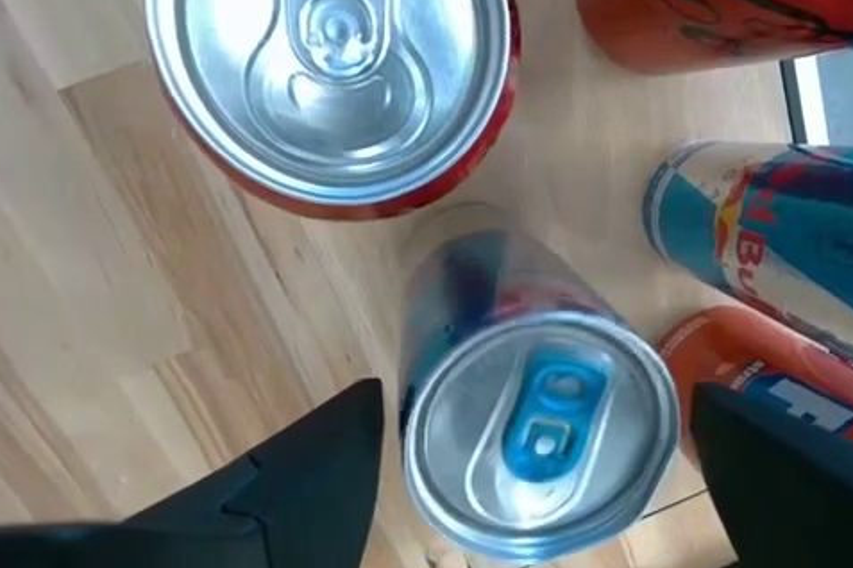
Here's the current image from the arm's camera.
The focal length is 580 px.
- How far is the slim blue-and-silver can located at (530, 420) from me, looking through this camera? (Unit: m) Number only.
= 0.104
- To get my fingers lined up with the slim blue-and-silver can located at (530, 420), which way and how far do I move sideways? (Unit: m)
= left 0.004
